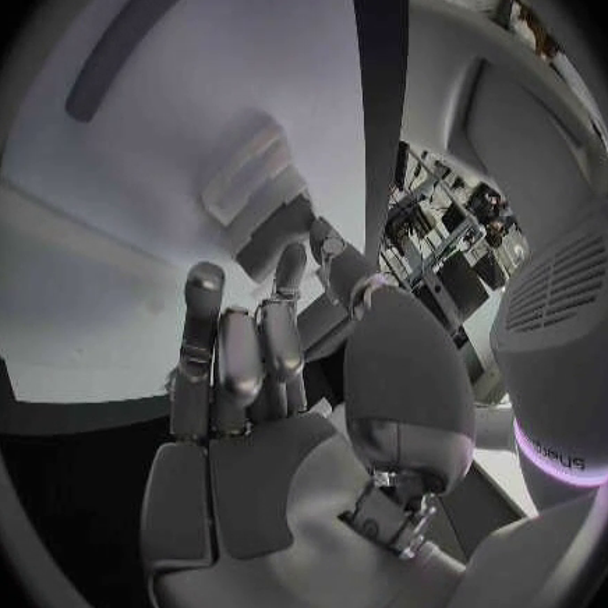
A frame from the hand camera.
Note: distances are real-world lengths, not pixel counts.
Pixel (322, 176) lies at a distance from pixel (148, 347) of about 8.5 inches.
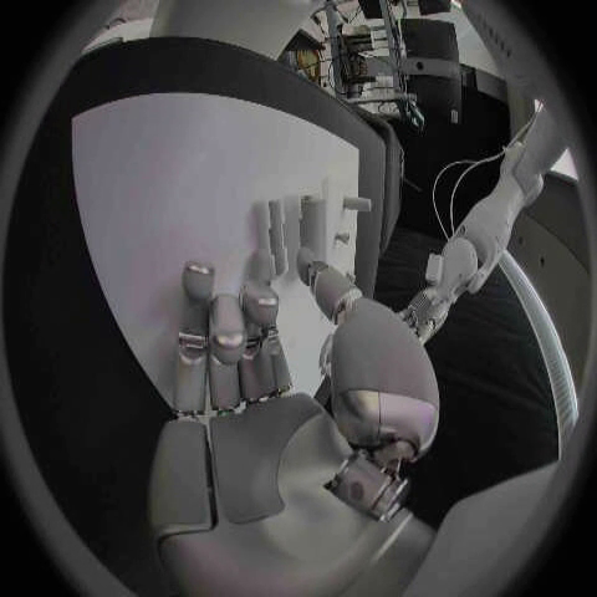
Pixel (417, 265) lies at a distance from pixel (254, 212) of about 73.1 inches.
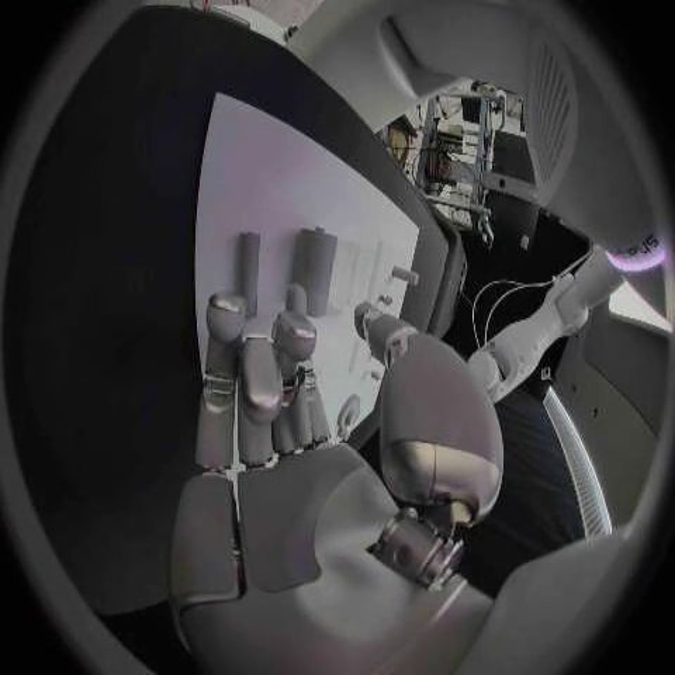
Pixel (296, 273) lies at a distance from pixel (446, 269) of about 40.3 inches.
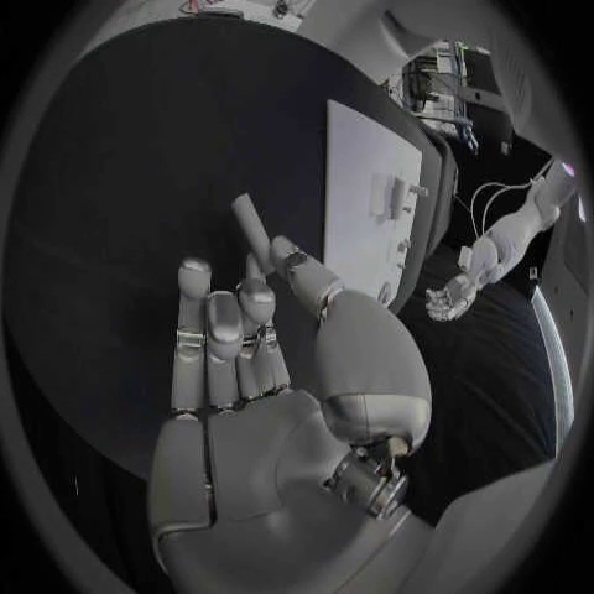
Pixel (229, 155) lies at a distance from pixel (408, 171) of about 14.7 inches.
